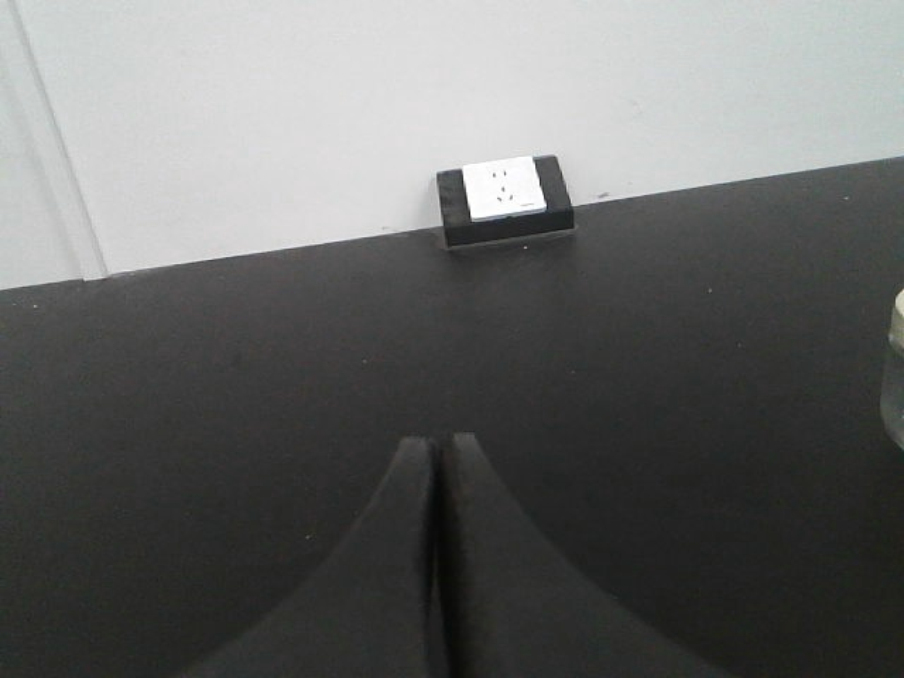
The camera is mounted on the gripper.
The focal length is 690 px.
Q1. Which side of the fingers is the jar at (893, 373) on, and how far over (centimetres)? Return JSON. Positive means right.
A1. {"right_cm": 25.3}

Q2. Along the approach direction, how far must the gripper still advance to reach the jar at (893, 373) (centimetres)? Return JSON.
A2. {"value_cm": 23.6}

